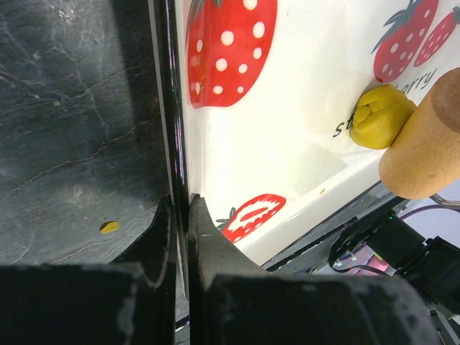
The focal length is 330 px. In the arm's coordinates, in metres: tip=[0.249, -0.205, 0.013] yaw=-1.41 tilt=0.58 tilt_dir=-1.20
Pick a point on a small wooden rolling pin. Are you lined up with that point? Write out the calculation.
Small wooden rolling pin: pixel (453, 131)
Going straight down, the gripper lands at: (175, 193)
Gap right in the image ~ 0.119 m
Gap up in the image ~ 0.021 m
Image right, in the arm's axes = (cos(yaw), sin(yaw)) = (cos(-1.41), sin(-1.41)) = (0.160, -0.987)
Image up, in the arm's axes = (-sin(yaw), cos(yaw)) = (0.987, 0.160)
Move = gap right * image right + gap up * image up = 0.119 * (0.160, -0.987) + 0.021 * (0.987, 0.160) = (0.040, -0.114) m
Target = tip + move = (0.249, -0.205) + (0.040, -0.114) = (0.289, -0.319) m
Distance to move = sqrt(0.040**2 + (-0.114)**2) = 0.121 m
Lined up (within 0.02 m)? 0.121 >= 0.02, so no
